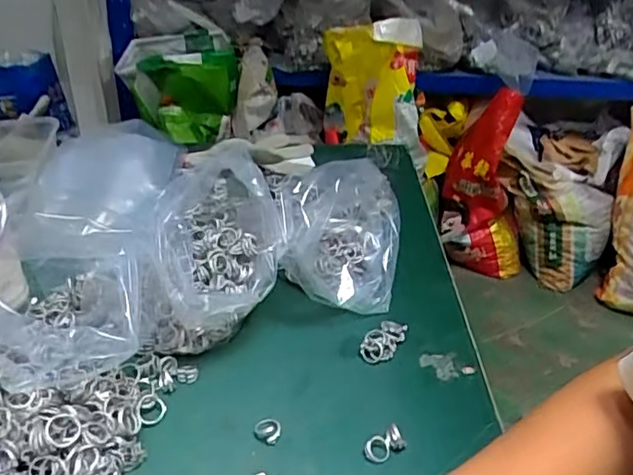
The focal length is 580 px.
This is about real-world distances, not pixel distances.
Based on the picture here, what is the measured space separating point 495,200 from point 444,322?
4.463 ft

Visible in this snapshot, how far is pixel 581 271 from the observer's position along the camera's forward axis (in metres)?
1.870

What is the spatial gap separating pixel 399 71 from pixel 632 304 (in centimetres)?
100.3

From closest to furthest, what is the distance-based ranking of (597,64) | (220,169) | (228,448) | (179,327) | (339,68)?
(228,448)
(179,327)
(220,169)
(339,68)
(597,64)

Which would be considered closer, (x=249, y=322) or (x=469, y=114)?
(x=249, y=322)

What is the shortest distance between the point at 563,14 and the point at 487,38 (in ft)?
0.780

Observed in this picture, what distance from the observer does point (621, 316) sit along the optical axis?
1788mm

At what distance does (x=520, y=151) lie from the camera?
2.115 metres

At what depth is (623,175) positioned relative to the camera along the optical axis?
6.094ft

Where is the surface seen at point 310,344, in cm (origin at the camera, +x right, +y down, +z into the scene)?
(-0.6, 9.8, 53.9)

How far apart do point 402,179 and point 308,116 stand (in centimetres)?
127.1

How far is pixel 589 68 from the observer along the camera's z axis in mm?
1883

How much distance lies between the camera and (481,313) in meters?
1.775

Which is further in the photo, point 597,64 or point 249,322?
point 597,64

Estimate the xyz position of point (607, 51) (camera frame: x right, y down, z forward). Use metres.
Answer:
(0.935, -0.596, 1.876)

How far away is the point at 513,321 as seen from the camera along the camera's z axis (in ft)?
5.727

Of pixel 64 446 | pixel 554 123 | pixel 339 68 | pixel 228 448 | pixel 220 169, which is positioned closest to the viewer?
pixel 64 446

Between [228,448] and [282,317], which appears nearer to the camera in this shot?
[228,448]

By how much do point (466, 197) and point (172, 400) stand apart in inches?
59.24

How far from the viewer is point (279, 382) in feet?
1.627

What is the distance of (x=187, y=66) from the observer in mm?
1832

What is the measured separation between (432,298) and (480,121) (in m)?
1.381

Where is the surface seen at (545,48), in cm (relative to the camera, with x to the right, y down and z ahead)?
(73.2, -60.4, 187.1)
